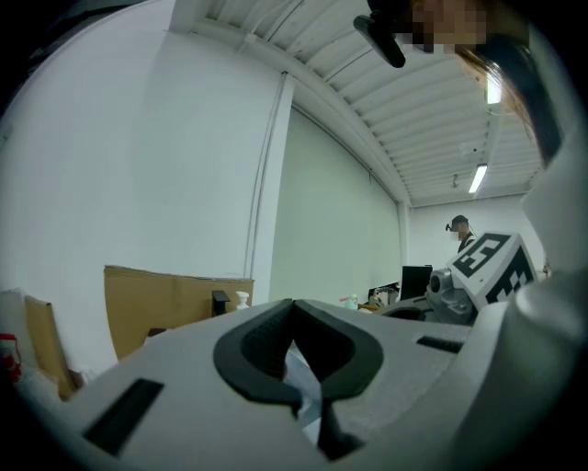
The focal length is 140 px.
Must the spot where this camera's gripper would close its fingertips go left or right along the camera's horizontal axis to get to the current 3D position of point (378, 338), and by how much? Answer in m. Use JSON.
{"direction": "right", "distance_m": 0.029}

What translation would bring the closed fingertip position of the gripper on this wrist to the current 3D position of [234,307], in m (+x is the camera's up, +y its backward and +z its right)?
(-0.261, -0.409, -0.256)

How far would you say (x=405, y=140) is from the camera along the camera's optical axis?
166.2cm

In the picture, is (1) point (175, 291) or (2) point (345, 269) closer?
(1) point (175, 291)

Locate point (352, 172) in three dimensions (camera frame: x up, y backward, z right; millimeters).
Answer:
(833, -1721, 805)

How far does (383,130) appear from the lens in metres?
1.62

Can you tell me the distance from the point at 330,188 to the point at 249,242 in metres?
1.07

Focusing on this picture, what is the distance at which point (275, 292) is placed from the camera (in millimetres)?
890

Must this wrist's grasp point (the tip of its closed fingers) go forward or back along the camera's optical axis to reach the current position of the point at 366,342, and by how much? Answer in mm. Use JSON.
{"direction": "back", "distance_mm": 64}

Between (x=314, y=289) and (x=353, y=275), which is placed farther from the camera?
(x=353, y=275)

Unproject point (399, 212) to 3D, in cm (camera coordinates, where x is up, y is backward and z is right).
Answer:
(55.9, -323.0, 289.0)

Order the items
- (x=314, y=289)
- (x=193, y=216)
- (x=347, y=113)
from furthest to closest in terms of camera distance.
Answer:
(x=347, y=113), (x=314, y=289), (x=193, y=216)

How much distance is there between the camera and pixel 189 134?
47.5 centimetres

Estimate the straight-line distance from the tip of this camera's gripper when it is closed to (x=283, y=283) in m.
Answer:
0.88

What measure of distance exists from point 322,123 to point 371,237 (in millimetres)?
1695

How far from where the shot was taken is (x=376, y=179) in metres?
2.36

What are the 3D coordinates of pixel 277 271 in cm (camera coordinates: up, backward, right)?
(-26.1, -91.3, -11.1)

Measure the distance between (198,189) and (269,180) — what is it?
0.34 meters

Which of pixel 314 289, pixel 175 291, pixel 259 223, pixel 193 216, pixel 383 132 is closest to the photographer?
pixel 175 291

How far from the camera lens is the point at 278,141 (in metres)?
0.75

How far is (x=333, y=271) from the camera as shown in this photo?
1288mm

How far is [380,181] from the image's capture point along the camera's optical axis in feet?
8.15

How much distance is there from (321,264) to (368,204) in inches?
55.17

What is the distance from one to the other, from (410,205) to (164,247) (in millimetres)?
5328

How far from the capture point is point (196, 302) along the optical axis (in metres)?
0.44

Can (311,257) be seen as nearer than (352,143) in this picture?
Yes

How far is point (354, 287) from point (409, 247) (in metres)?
2.93
